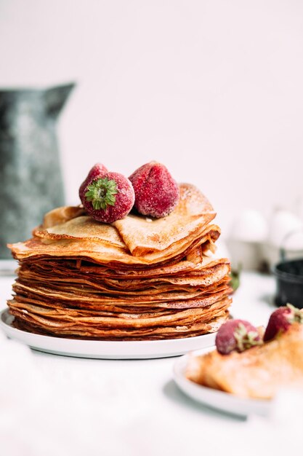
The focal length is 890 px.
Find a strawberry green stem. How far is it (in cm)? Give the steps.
Position in the image: (102, 193)
Edge pixels: (92, 206), (112, 179)
Size in pixels = √((112 - 92)² + (206 - 179)²) = 34 px
Actual size ≈ 2.7 cm
Depth = focal length · actual size / size in pixels = 890 · 2.7 / 34 = 70.7 cm
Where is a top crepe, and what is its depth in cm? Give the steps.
Position in the image: (126, 234)
Edge pixels: (9, 246), (216, 226)
Size in pixels = √((216 - 9)² + (246 - 226)²) = 208 px
Actual size ≈ 16.8 cm
Depth = focal length · actual size / size in pixels = 890 · 16.8 / 208 = 71.9 cm
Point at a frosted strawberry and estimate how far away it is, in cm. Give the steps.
Position in the image: (154, 190)
Edge pixels: (146, 163), (163, 216)
Size in pixels = √((163 - 146)² + (216 - 163)²) = 56 px
Actual size ≈ 4.6 cm
Depth = focal length · actual size / size in pixels = 890 · 4.6 / 56 = 73.1 cm
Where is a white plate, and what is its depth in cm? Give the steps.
Position in the image: (217, 395)
Edge pixels: (174, 372), (267, 415)
Size in pixels = √((267 - 174)² + (415 - 372)²) = 102 px
Actual size ≈ 6.7 cm
Depth = focal length · actual size / size in pixels = 890 · 6.7 / 102 = 58.5 cm
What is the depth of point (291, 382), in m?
0.585
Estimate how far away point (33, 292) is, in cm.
72.9
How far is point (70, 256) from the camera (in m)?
0.701
